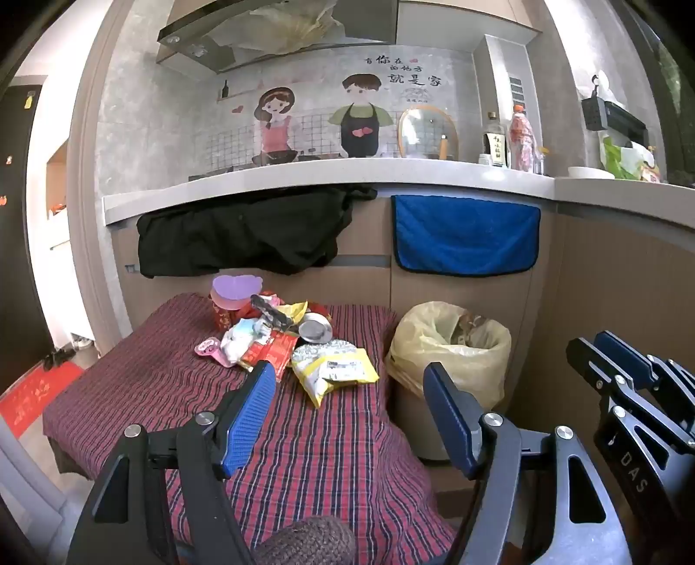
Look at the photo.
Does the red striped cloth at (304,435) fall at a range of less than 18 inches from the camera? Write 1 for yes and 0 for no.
1
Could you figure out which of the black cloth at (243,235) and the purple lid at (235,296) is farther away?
black cloth
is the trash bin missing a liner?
No, there's a pale yellow plastic bag lining it.
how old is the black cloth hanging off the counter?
Can't tell its age from a photo.
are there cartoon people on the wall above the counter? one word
Yes
